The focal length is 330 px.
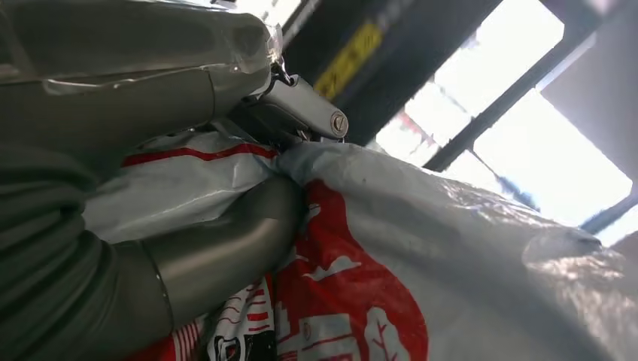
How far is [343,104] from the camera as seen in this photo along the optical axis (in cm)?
36.1

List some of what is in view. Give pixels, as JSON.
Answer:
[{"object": "package", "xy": [451, 249]}]
